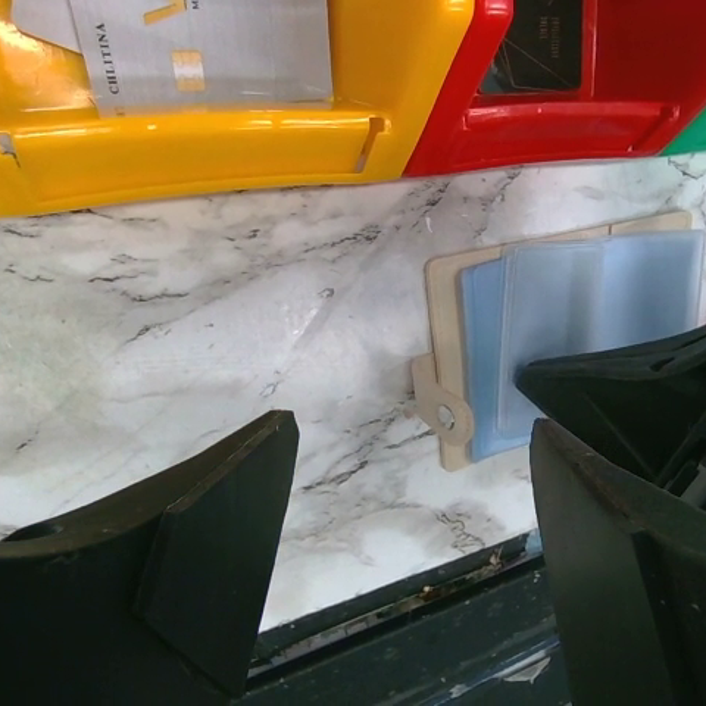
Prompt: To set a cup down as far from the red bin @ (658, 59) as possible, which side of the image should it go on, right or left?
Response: Left

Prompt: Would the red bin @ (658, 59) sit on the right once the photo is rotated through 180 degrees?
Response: No

